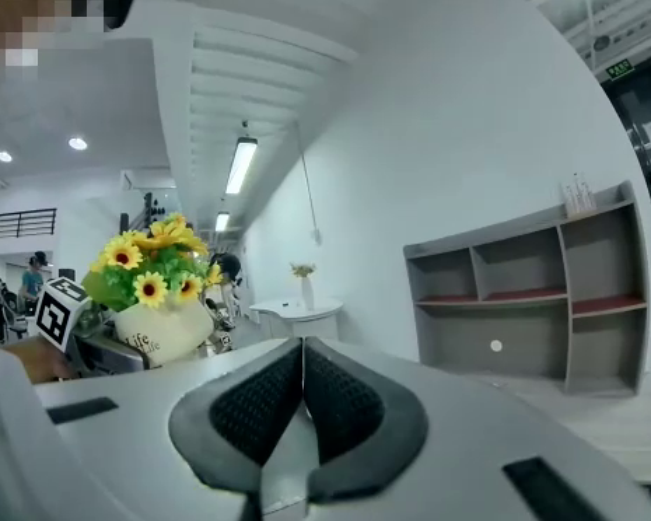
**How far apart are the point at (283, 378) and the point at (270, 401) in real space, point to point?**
12 mm

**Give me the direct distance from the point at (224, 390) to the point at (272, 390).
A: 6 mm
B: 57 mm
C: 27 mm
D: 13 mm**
C

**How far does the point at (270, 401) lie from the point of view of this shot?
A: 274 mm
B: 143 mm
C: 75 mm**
C

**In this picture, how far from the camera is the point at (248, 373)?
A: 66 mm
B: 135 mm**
A

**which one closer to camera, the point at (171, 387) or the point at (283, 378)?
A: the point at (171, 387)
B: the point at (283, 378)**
A

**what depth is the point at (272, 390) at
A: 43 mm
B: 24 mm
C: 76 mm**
C

